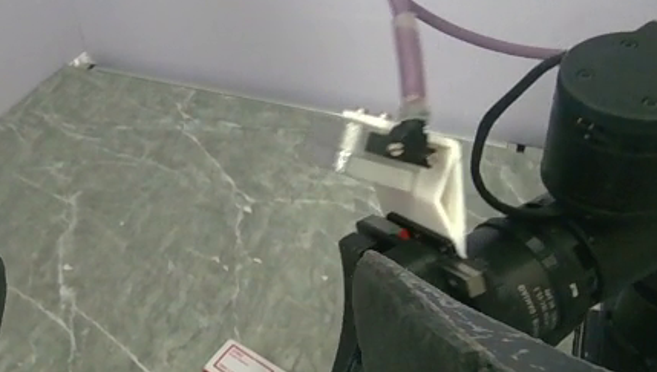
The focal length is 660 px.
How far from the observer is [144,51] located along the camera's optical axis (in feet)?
3.062

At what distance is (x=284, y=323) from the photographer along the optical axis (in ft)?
1.919

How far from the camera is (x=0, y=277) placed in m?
0.137

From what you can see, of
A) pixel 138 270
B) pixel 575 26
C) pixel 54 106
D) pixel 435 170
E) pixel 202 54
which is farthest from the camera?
pixel 202 54

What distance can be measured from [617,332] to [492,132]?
1.121 feet

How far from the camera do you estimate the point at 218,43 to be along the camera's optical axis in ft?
2.916

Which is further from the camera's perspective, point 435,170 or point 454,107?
point 454,107

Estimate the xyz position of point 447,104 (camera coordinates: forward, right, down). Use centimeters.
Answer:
(84.6, 14.0, -9.9)

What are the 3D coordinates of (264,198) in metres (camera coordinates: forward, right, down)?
(0.711, -0.071, 0.013)

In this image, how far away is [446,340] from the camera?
98mm

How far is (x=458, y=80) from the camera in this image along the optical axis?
82.4 centimetres

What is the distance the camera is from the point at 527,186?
2.433ft

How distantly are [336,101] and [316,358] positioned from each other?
419mm

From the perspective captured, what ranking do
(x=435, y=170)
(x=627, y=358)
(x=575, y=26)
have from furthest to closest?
(x=575, y=26) > (x=627, y=358) > (x=435, y=170)

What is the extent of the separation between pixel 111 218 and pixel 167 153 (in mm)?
121

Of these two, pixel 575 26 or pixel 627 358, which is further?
pixel 575 26

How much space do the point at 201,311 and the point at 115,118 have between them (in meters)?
0.346

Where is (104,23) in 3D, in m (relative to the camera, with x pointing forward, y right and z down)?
(0.927, -0.327, -0.239)

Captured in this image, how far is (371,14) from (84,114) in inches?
15.05

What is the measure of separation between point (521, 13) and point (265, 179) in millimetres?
326

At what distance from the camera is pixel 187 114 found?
832 millimetres

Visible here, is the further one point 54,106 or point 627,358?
point 54,106

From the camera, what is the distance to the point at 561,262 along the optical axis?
311 millimetres
